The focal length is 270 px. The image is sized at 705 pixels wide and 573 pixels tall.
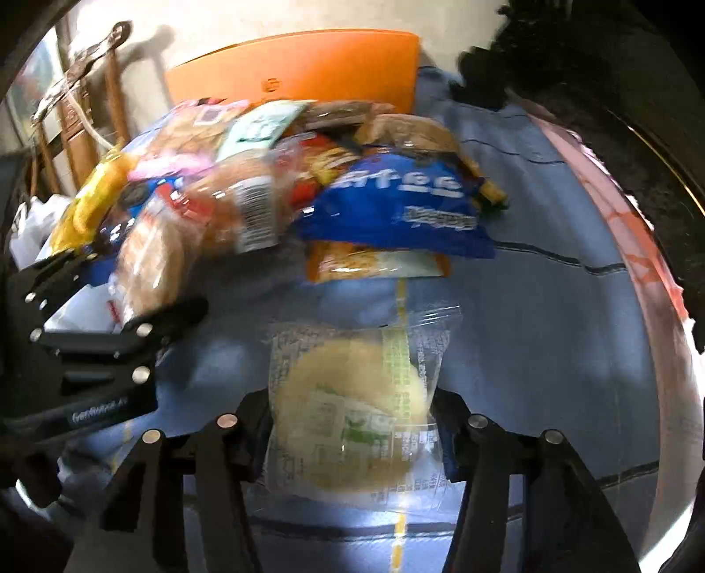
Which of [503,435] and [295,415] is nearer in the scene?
[503,435]

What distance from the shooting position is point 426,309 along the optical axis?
14.5 cm

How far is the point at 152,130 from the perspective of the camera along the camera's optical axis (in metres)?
0.346

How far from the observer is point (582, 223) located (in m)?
0.192

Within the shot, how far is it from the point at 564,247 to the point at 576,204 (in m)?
0.093

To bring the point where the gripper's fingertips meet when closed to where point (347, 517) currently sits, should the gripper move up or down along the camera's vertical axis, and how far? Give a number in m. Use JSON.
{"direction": "down", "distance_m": 0.058}

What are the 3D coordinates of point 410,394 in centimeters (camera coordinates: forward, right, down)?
(9.4, 2.1, 3.5)

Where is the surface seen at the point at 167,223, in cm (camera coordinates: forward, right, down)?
(11.5, -9.9, -4.0)

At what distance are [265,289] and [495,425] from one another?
13.2 centimetres

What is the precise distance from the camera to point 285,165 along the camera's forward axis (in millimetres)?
168

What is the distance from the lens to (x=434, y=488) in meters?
0.084

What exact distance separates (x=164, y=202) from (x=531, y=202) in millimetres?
286

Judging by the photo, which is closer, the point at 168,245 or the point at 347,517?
the point at 347,517

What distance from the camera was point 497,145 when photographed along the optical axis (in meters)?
0.255

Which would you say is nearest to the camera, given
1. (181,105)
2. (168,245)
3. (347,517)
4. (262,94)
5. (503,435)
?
(503,435)

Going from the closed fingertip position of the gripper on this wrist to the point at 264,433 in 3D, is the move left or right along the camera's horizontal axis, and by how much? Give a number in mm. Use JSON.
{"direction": "left", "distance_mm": 31}

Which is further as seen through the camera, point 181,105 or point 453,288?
point 181,105

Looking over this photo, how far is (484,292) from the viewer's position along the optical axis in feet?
0.496

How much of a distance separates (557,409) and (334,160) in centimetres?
22.1

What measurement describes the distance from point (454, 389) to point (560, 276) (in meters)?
0.127

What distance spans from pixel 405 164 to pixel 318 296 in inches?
3.30

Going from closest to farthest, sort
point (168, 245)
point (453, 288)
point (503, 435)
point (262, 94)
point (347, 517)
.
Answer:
1. point (503, 435)
2. point (347, 517)
3. point (168, 245)
4. point (453, 288)
5. point (262, 94)

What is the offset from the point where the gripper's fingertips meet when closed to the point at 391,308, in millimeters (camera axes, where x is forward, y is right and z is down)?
(16, 19, -32)

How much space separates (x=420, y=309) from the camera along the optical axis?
145 millimetres

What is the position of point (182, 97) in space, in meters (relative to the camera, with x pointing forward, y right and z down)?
(0.240, -0.241, -0.283)

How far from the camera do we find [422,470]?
8.4 cm

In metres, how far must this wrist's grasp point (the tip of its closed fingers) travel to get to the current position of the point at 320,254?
0.064
